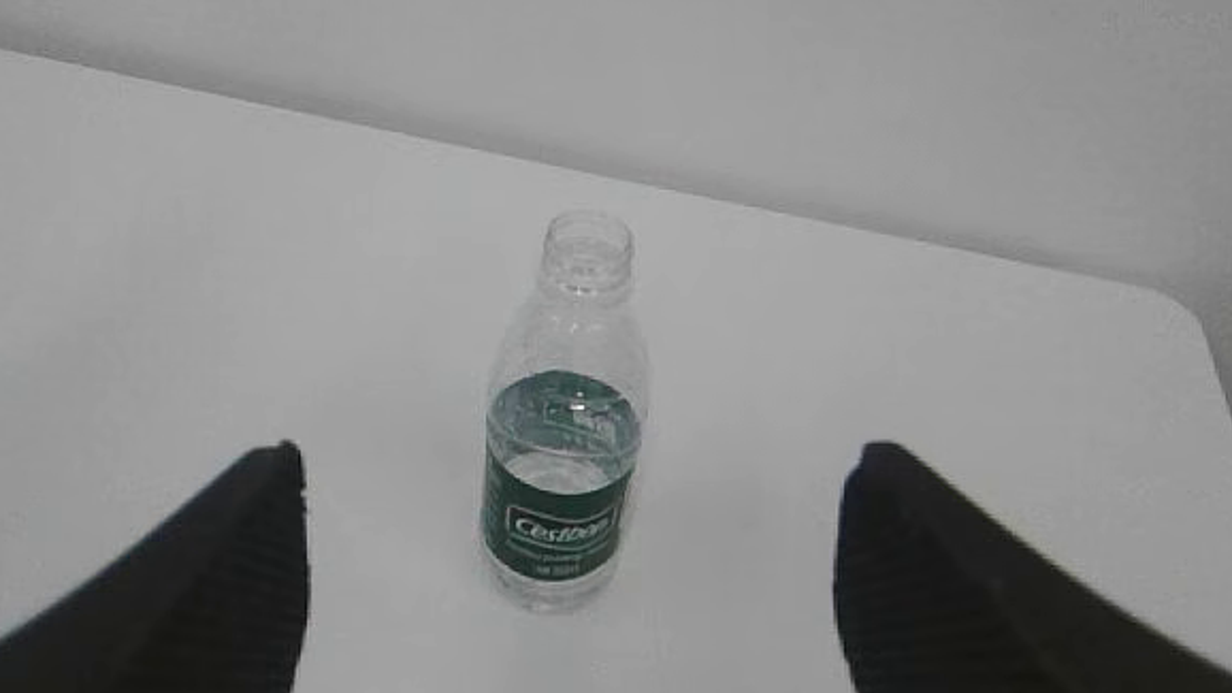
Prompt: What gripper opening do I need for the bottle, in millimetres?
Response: 57 mm

